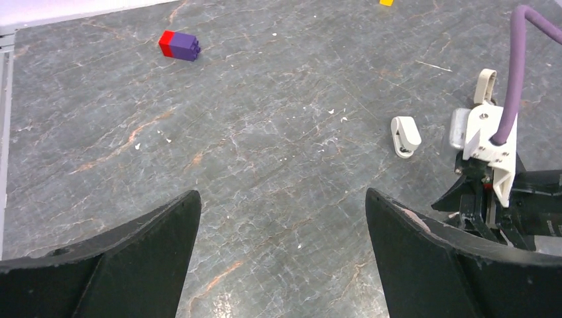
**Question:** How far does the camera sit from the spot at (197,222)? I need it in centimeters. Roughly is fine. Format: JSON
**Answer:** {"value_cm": 14}

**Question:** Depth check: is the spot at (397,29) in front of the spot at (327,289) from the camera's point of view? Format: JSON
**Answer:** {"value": false}

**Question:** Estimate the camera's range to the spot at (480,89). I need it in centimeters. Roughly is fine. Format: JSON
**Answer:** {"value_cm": 46}

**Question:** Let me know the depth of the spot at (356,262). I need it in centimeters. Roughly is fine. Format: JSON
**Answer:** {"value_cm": 38}

